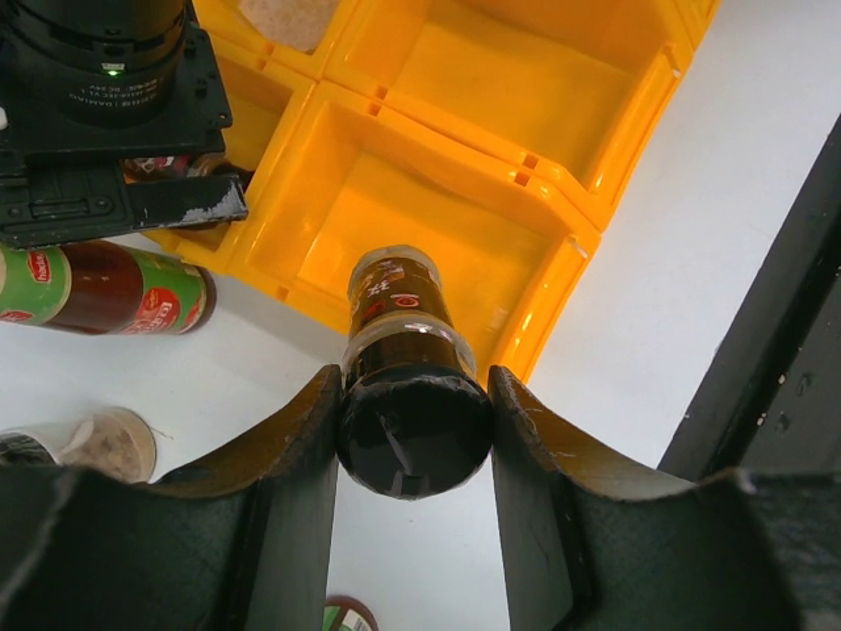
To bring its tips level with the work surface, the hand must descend 19.8 cm.
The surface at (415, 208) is 0.0 cm above the work surface.
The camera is 34.7 cm above the work surface.
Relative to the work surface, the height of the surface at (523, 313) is 4.0 cm.
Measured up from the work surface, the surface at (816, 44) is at 0.0 cm.
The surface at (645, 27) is 5.0 cm above the work surface.
